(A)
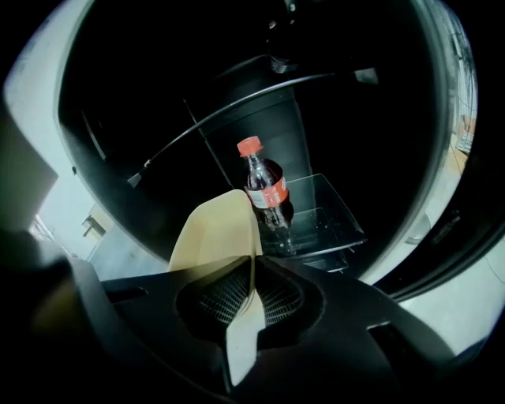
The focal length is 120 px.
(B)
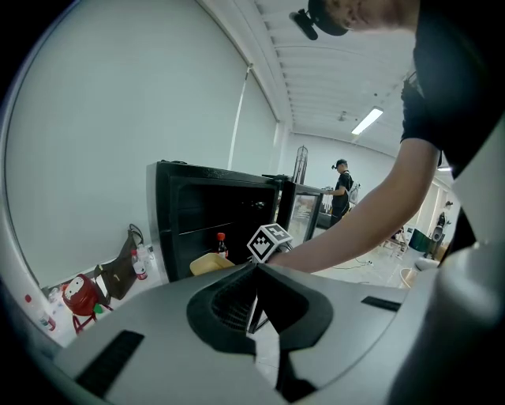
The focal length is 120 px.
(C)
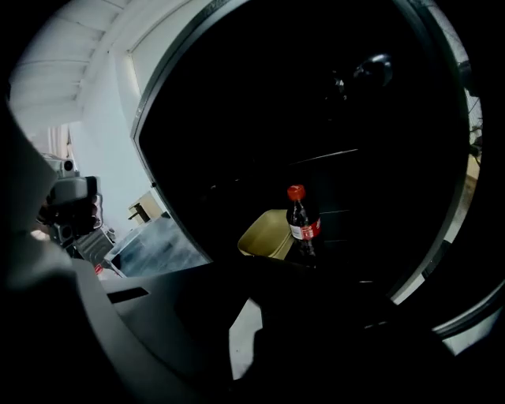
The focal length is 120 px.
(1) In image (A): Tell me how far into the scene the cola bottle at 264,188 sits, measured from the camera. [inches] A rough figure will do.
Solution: 6
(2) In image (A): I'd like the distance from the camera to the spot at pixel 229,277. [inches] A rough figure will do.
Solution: 3
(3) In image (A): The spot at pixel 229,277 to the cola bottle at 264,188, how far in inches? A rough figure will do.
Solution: 5
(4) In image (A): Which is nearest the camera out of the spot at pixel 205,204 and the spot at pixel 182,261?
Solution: spot at pixel 182,261
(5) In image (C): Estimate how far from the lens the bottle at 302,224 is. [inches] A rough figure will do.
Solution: 8
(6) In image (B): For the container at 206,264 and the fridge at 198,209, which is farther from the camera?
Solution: fridge
